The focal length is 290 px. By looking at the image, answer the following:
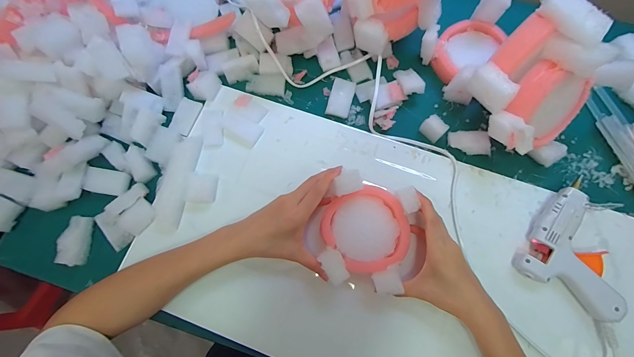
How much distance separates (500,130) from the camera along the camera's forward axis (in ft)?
1.045

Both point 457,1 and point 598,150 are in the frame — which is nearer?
point 598,150

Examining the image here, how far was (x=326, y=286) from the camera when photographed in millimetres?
350

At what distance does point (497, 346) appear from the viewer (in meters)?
0.278

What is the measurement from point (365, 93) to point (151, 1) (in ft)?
1.185

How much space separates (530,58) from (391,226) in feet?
0.781

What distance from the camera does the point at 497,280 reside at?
1.115 feet

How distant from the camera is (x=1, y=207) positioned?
38.8cm

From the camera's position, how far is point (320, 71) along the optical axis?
43.2cm

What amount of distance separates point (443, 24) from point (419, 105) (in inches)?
6.01

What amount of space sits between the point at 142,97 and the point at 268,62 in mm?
179

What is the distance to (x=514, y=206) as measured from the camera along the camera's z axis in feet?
1.180

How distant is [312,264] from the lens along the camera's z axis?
1.070 ft

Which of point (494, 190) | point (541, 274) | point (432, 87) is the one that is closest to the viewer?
point (541, 274)

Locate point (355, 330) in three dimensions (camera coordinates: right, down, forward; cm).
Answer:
(4.5, 17.4, 33.2)

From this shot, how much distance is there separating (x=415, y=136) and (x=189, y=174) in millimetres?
307

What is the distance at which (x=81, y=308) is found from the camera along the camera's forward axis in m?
0.315

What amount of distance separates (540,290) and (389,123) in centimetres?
26.9

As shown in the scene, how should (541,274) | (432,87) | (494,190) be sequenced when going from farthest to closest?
(432,87) > (494,190) > (541,274)

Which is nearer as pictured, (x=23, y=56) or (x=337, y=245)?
(x=337, y=245)

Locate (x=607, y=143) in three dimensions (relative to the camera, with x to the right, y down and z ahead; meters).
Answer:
(0.387, -0.046, 0.375)

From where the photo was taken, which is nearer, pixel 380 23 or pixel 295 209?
pixel 295 209

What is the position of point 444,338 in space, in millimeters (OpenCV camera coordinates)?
(143, 180, 323)
